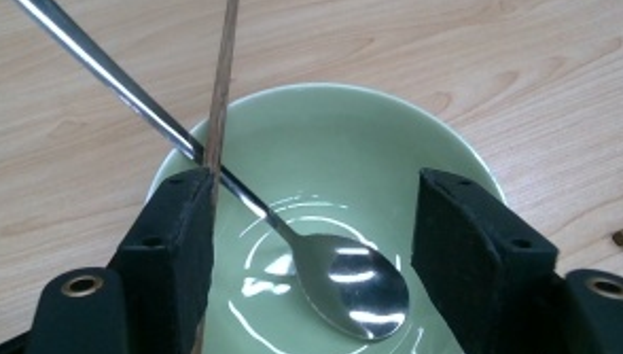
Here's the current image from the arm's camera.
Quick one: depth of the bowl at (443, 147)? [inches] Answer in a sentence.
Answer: The bowl at (443, 147) appears at a camera distance of 6.9 inches.
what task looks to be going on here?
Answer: It looks like utensils are being put into or taken out of a green bowl.
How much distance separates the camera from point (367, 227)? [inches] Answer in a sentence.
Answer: The camera's distance to point (367, 227) comes out to 8.3 inches.
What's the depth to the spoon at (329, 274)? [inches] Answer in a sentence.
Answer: Looking through the camera, the spoon at (329, 274) is about 7.1 inches away.
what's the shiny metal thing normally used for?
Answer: It's a spoon, used for scooping and eating food.
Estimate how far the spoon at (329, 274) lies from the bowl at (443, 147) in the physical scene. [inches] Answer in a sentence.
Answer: The bowl at (443, 147) and the spoon at (329, 274) are 2.5 inches apart.
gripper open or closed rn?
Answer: Open, jaws wide apart.
